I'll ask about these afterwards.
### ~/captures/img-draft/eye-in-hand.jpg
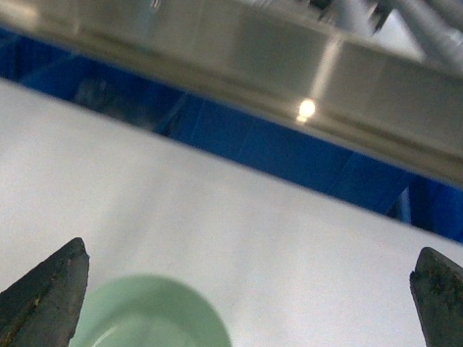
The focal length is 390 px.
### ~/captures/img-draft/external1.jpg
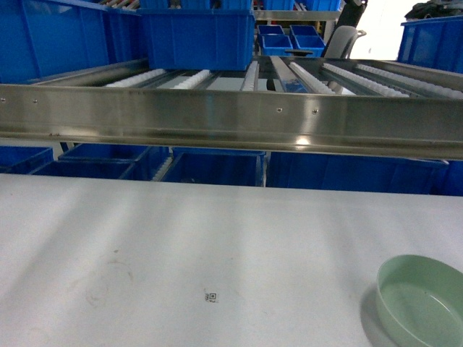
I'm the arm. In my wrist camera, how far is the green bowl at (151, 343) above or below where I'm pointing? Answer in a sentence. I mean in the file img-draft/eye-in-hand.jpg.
I'd say 7.5 in down.
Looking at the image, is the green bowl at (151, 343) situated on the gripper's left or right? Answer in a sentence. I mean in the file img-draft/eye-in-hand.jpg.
For the green bowl at (151, 343), it's left.
